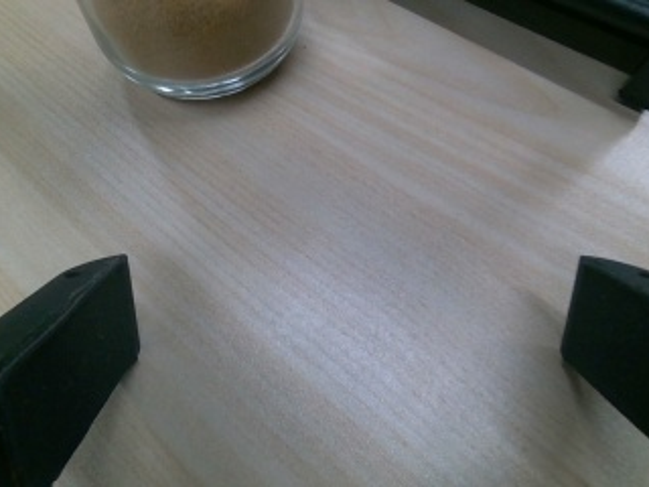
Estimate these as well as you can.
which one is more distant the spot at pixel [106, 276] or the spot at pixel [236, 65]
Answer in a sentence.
Of the spot at pixel [106, 276] and the spot at pixel [236, 65], the one farther from the camera is the spot at pixel [236, 65].
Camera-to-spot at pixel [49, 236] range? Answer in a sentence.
The spot at pixel [49, 236] is at a depth of 14.1 centimetres.
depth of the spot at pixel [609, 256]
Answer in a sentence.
Measured from the camera, the spot at pixel [609, 256] is 14.1 centimetres away.
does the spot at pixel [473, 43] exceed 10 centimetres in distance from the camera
Yes
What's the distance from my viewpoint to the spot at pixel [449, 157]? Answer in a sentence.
Looking through the camera, the spot at pixel [449, 157] is about 15.6 centimetres away.
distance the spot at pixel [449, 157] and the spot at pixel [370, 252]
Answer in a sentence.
A straight line from the spot at pixel [449, 157] to the spot at pixel [370, 252] would be 4.7 centimetres long.
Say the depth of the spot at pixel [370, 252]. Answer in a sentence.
In camera coordinates, the spot at pixel [370, 252] has a depth of 14.0 centimetres.
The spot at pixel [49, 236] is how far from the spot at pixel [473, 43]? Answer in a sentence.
The distance from the spot at pixel [473, 43] to the spot at pixel [49, 236] is 17.4 centimetres.
